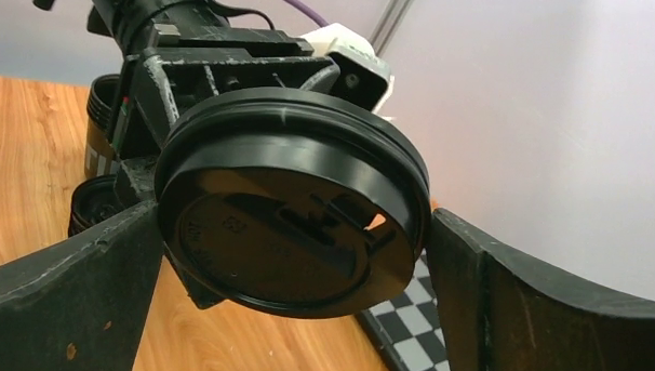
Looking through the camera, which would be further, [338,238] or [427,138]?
[427,138]

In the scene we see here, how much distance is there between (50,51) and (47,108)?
13.4 cm

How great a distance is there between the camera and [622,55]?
0.644 m

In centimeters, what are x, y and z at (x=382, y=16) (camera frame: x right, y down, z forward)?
(11.0, -34.2, 92.5)

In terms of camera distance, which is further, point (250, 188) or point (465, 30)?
point (465, 30)

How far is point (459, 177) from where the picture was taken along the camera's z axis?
835 mm

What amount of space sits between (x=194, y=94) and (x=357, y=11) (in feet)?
2.519

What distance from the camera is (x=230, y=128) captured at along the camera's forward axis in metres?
0.119

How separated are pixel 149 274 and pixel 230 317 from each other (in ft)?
1.143

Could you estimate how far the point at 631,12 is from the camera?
633mm

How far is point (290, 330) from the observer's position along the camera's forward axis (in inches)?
19.24

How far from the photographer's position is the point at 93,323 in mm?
102

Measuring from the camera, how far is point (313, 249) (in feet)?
0.432

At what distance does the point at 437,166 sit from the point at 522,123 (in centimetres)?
17.5

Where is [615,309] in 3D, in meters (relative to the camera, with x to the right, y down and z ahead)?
(0.040, 0.017, 0.066)

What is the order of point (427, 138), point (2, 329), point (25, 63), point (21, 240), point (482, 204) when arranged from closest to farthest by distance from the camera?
point (2, 329) < point (21, 240) < point (25, 63) < point (482, 204) < point (427, 138)

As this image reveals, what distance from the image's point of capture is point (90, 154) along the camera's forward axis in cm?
47.8

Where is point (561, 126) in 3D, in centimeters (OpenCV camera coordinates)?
(35.3, -9.0, 70.6)

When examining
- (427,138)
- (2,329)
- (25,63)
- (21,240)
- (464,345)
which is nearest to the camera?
(2,329)

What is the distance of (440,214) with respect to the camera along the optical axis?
13.4 cm

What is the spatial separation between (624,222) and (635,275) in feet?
0.233

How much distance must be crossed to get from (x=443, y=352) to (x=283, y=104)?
0.491m
